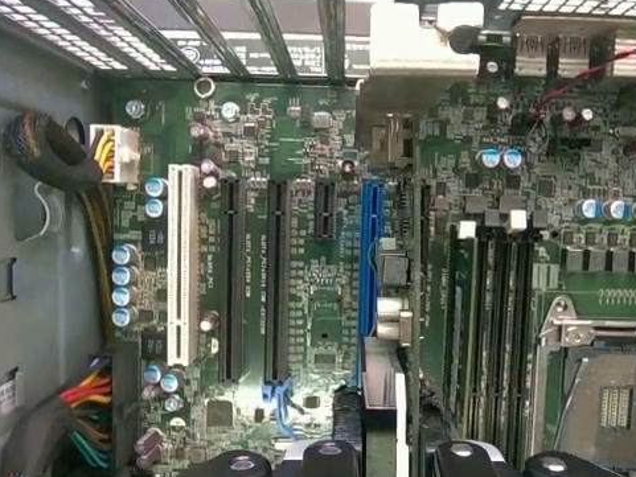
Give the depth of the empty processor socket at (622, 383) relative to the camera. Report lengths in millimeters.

~227 mm

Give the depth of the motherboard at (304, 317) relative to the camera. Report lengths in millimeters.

~235 mm

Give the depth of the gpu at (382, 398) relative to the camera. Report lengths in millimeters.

~130 mm

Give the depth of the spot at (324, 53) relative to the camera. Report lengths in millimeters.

~191 mm

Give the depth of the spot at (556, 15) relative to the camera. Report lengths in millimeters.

~188 mm

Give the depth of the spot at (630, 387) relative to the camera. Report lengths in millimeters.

~227 mm

